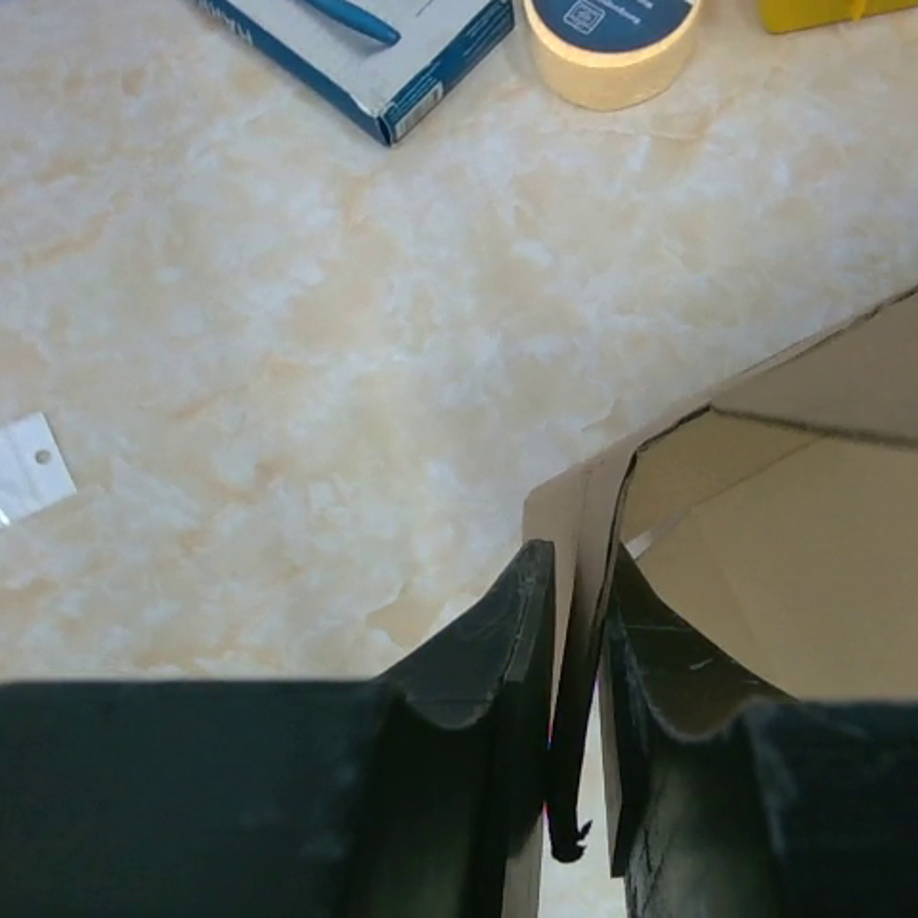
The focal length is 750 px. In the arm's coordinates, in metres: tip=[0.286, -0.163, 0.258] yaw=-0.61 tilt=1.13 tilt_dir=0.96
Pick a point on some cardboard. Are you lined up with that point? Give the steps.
Cardboard: pixel (917, 507)
Spot straight below the gripper: (582, 619)
Offset right in the picture ≈ 0.161 m
Offset up in the picture ≈ 0.050 m
Picture right, in the arm's axes = (cos(yaw), sin(yaw)) = (cos(-0.61), sin(-0.61)) = (0.820, -0.573)
Picture up, in the arm's axes = (-sin(yaw), cos(yaw)) = (0.573, 0.820)
Move = offset right × picture right + offset up × picture up = 0.161 × (0.820, -0.573) + 0.050 × (0.573, 0.820) = (0.161, -0.051) m
New position = tip + move = (0.286, -0.163) + (0.161, -0.051) = (0.447, -0.214) m
Distance to move = √(0.161² + (-0.051)²) = 0.169 m
Lined up (within 0.02 m)? 0.169 ≥ 0.02, so no
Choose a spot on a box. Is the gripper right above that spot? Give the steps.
Box: pixel (387, 87)
Spot straight below the gripper: (582, 619)
Offset right in the picture ≈ -0.106 m
Offset up in the picture ≈ 0.287 m
Picture right, in the arm's axes = (cos(yaw), sin(yaw)) = (cos(-0.61), sin(-0.61)) = (0.820, -0.573)
Picture up, in the arm's axes = (-sin(yaw), cos(yaw)) = (0.573, 0.820)
Move = offset right × picture right + offset up × picture up = -0.106 × (0.820, -0.573) + 0.287 × (0.573, 0.820) = (0.078, 0.296) m
New position = tip + move = (0.286, -0.163) + (0.078, 0.296) = (0.364, 0.133) m
Distance to move = √(0.078² + 0.296²) = 0.306 m
Lined up (within 0.02 m)? 0.306 ≥ 0.02, so no
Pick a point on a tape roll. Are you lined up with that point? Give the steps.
Tape roll: pixel (607, 56)
Spot straight below the gripper: (582, 619)
Offset right in the picture ≈ 0.016 m
Offset up in the picture ≈ 0.299 m
Picture right, in the arm's axes = (cos(yaw), sin(yaw)) = (cos(-0.61), sin(-0.61)) = (0.820, -0.573)
Picture up, in the arm's axes = (-sin(yaw), cos(yaw)) = (0.573, 0.820)
Move = offset right × picture right + offset up × picture up = 0.016 × (0.820, -0.573) + 0.299 × (0.573, 0.820) = (0.184, 0.236) m
New position = tip + move = (0.286, -0.163) + (0.184, 0.236) = (0.470, 0.073) m
Distance to move = √(0.184² + 0.236²) = 0.299 m
Lined up (within 0.02 m)? 0.299 ≥ 0.02, so no
